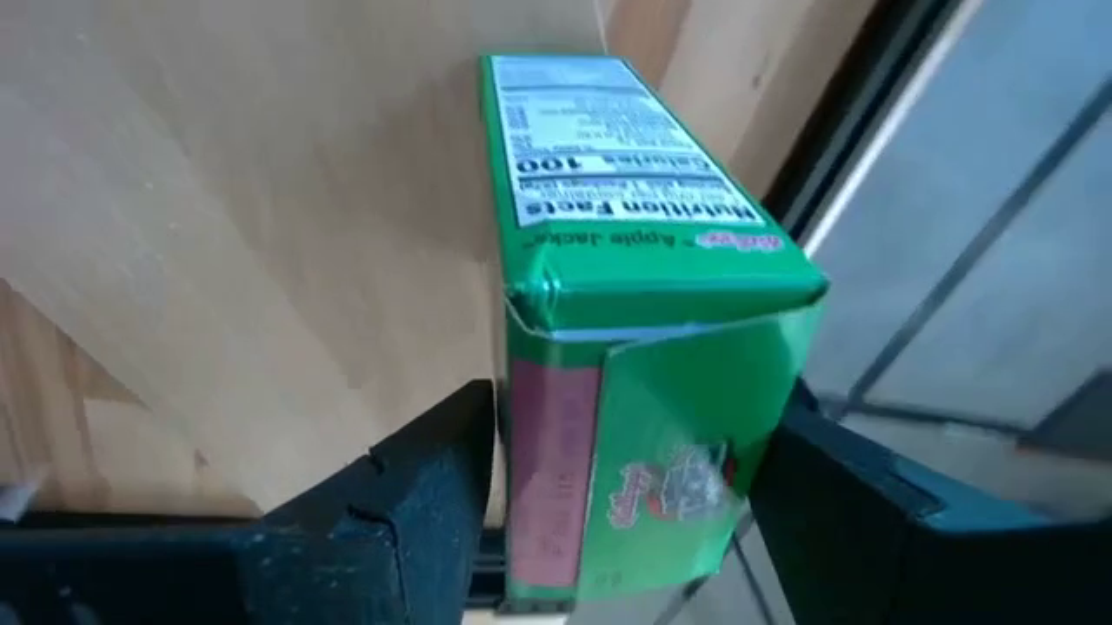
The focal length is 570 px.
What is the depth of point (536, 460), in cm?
8.0
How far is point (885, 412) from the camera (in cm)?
194.1
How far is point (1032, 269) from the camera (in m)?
1.641
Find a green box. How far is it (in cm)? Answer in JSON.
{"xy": [635, 330], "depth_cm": 6.9}
